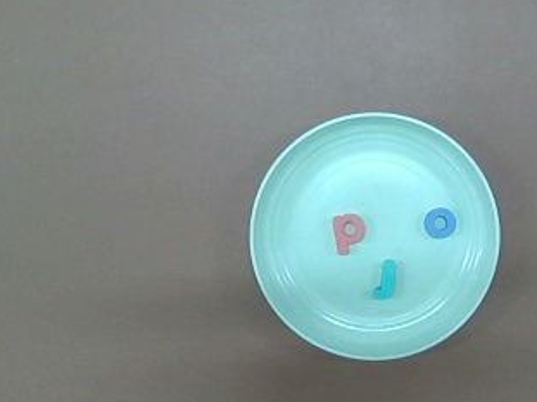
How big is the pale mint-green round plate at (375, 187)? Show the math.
Physical size ~ 19.5 cm
Edges: (251, 236), (499, 236)
Apparent size = 499 - 251 = 248 px
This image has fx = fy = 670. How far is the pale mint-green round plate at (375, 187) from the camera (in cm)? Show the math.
Depth = focal length * physical size / apparent size = 670 * 19.5 / 248 = 52.7 cm
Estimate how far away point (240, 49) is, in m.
0.539
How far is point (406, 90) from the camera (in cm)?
54.2
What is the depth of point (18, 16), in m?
0.537
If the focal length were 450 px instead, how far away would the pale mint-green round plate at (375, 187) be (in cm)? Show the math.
Depth = focal length * physical size / apparent size = 450 * 19.5 / 248 = 35.4 cm
